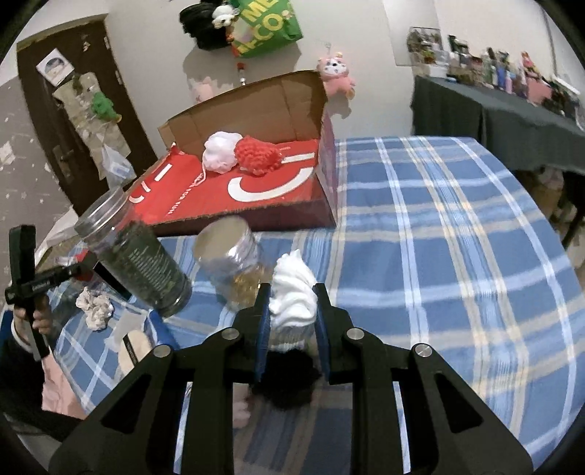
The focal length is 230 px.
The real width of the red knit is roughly 5.4 cm.
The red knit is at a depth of 32.6 cm.
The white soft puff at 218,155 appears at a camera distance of 37.4 cm.
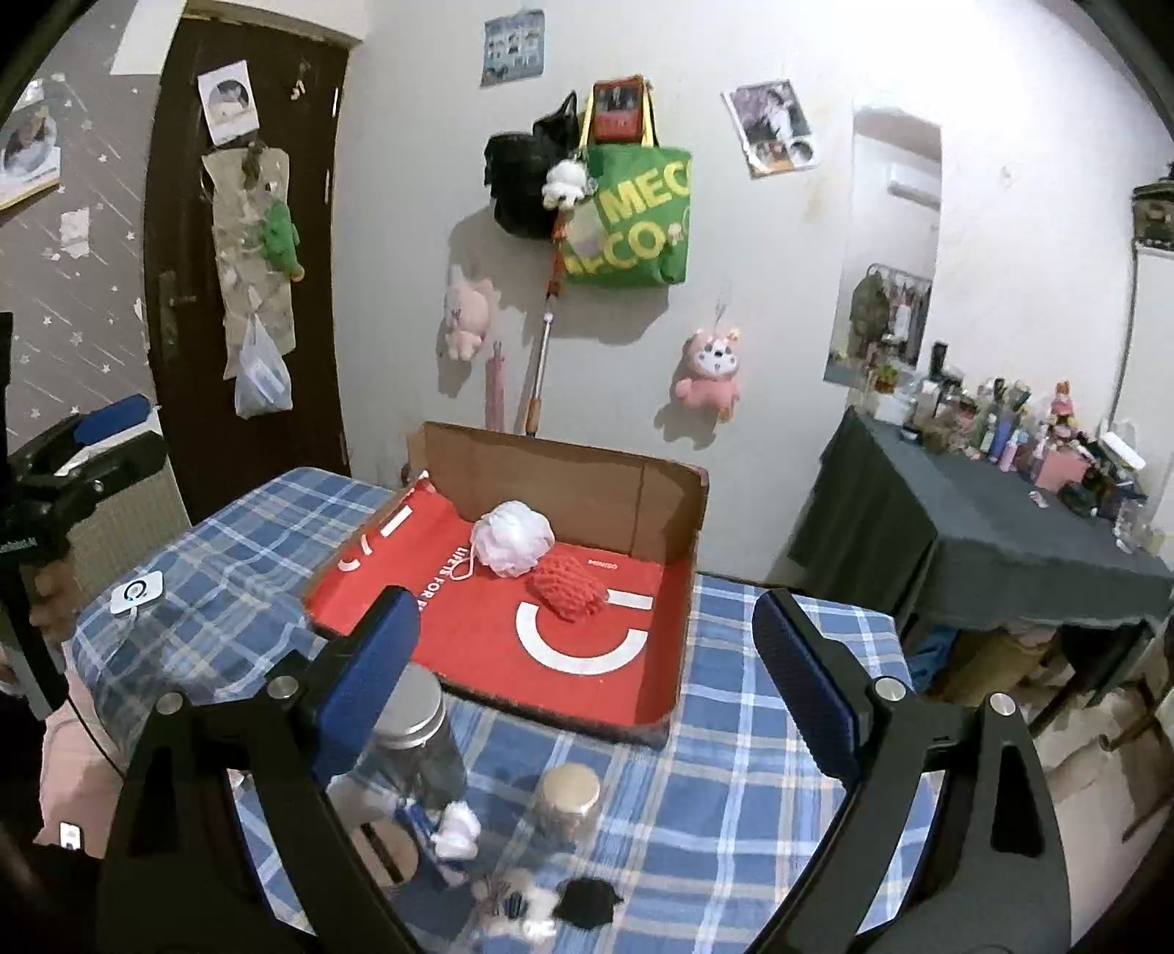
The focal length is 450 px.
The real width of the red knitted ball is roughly 7.9 cm.
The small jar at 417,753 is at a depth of 21.8 cm.
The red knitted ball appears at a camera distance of 45.2 cm.
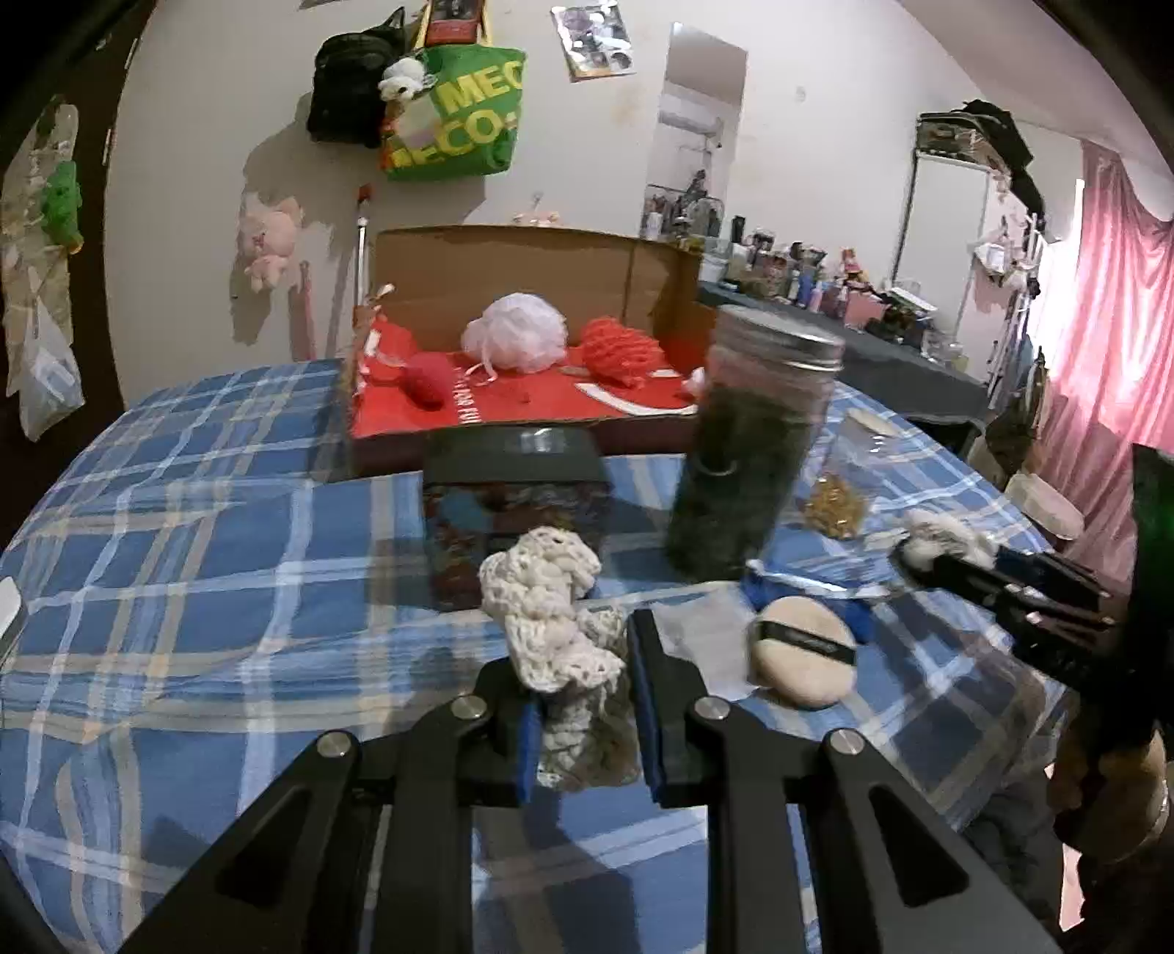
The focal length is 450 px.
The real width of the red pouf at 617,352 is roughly 7.6 cm.
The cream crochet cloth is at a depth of 8.3 cm.
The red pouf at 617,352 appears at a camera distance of 39.6 cm.
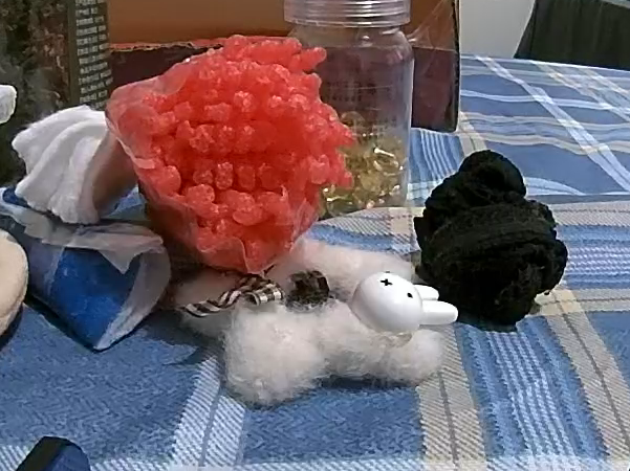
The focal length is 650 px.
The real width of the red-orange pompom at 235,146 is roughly 4.4 cm.
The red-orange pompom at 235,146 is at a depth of 13.1 cm.
